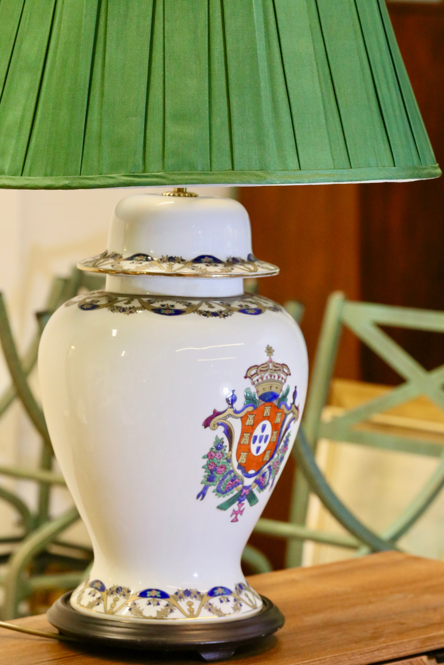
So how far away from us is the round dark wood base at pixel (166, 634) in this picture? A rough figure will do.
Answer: Approximately 116 centimetres.
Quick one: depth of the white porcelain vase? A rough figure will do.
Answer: Approximately 113 centimetres.
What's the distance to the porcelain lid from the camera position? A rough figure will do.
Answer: Approximately 118 centimetres.
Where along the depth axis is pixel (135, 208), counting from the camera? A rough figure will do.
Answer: Approximately 120 centimetres.
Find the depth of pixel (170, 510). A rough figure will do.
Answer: Approximately 116 centimetres.
